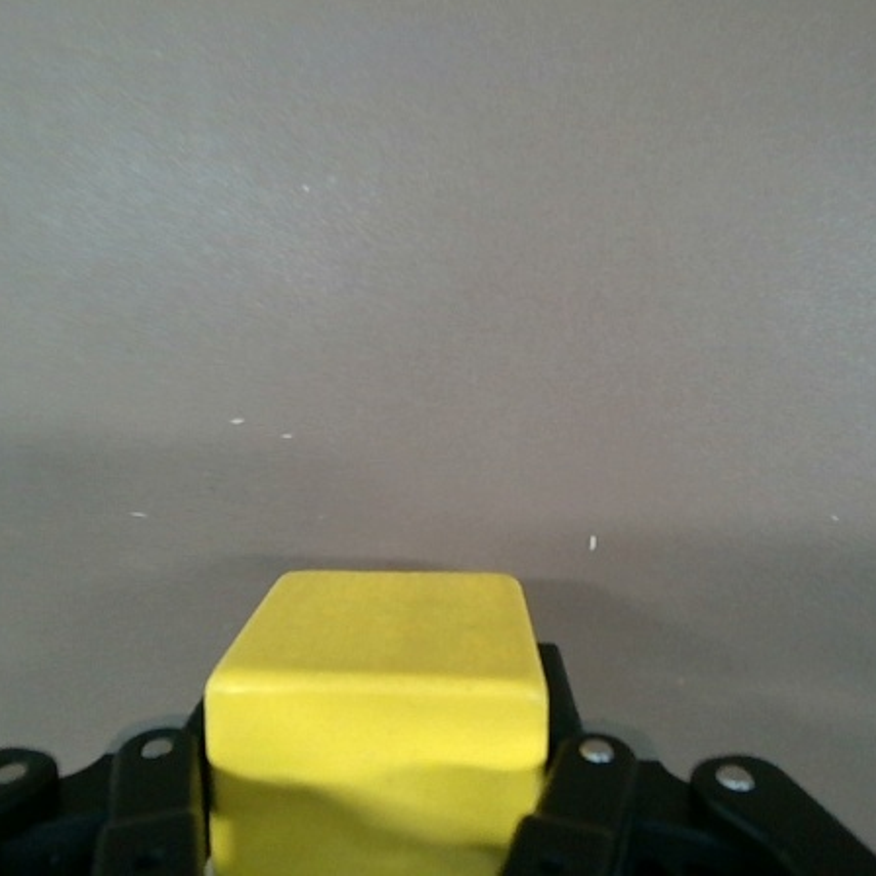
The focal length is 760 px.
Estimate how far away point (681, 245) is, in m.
0.172
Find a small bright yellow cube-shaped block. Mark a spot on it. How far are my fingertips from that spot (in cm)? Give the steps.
Where the fingertips would meet: at (402, 685), depth ≈ 16.4 cm
Small bright yellow cube-shaped block: at (376, 700), depth ≈ 10.8 cm
Forward = object depth - fingertip depth = 10.8 - 16.4 = -5.6 cm
Right of the fingertips ≈ 0.0 cm
Down from the fingertips ≈ -1.8 cm
Distance = √(forward² + right² + down²) = √((-5.6)² + 0.0² + (-1.8)²) = 5.9 cm
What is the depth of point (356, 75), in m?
0.177
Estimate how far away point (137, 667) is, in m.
0.190
